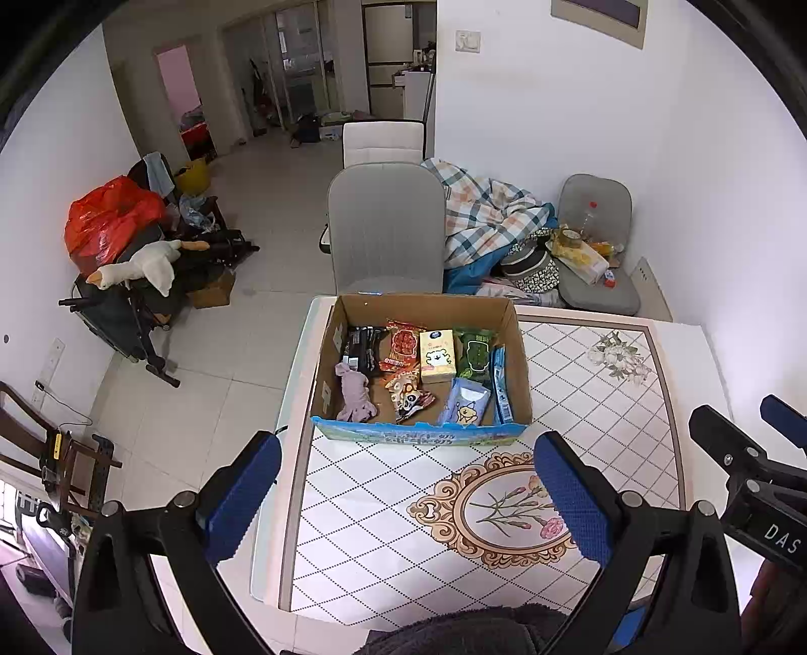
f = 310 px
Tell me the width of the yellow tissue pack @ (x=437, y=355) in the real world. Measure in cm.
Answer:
Best guess: 6.1 cm.
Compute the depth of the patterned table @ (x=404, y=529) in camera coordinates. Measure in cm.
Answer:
The patterned table @ (x=404, y=529) sits about 43.5 cm away.
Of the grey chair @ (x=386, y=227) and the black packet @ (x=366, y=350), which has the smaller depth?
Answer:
The closer one is the black packet.
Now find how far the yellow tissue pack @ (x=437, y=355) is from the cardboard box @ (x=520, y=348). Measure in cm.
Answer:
About 14.8 cm apart.
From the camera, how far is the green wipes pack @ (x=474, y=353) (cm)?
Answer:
About 54.3 cm from the camera.
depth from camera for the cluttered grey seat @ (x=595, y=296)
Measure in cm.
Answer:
106.1 cm or so.
